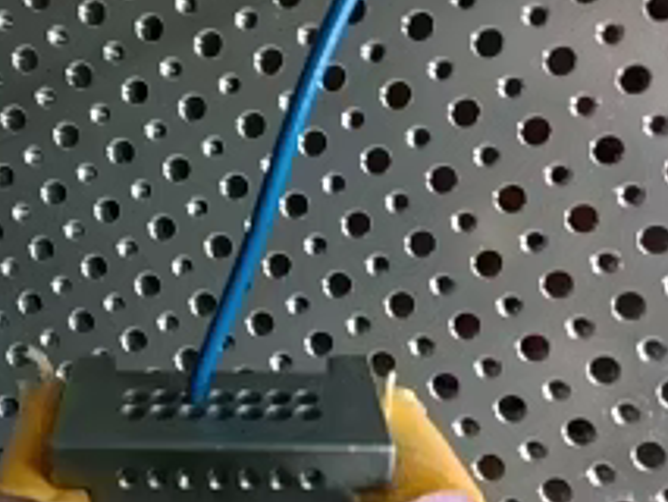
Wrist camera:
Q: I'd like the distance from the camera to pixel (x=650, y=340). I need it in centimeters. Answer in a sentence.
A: The distance between the lens and pixel (x=650, y=340) is 28.5 cm.
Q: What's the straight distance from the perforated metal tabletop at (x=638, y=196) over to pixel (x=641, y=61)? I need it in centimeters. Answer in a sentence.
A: The Euclidean distance from the perforated metal tabletop at (x=638, y=196) to pixel (x=641, y=61) measures 3.7 cm.
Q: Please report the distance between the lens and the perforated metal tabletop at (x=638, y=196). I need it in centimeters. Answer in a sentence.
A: The distance from the camera to the perforated metal tabletop at (x=638, y=196) is 28.1 cm.
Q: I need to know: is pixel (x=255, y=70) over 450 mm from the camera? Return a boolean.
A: False
